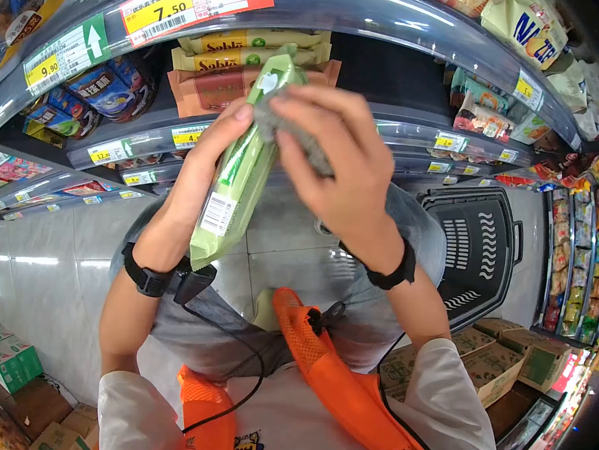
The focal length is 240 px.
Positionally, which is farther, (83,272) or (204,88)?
(83,272)

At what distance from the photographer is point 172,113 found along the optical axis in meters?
0.270

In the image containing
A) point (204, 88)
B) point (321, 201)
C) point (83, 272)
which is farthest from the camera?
point (83, 272)

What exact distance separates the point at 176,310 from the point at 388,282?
0.282 meters

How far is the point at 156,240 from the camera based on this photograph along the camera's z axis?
0.188m

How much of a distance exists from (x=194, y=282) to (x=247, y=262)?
540mm

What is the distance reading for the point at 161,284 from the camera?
0.690 ft

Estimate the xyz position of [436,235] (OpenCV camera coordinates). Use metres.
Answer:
(0.212, 0.017, 0.319)

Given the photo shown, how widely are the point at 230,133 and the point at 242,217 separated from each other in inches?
3.00

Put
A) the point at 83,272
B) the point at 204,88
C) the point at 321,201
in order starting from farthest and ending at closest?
the point at 83,272
the point at 204,88
the point at 321,201

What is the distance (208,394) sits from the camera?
28.9 cm

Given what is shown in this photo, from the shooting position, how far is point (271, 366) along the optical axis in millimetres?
408

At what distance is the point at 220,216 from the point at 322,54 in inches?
9.64

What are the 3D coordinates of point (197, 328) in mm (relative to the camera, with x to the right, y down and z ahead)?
(-152, 160, 310)

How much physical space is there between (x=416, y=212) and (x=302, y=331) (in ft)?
0.936

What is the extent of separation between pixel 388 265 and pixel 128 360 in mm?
369

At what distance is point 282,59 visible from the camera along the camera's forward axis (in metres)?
0.155

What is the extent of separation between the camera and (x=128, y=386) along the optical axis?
0.562 feet

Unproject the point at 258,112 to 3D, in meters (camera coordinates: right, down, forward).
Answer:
(-0.027, -0.079, 0.150)

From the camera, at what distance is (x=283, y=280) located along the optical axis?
799 millimetres

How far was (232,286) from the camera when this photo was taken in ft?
2.506
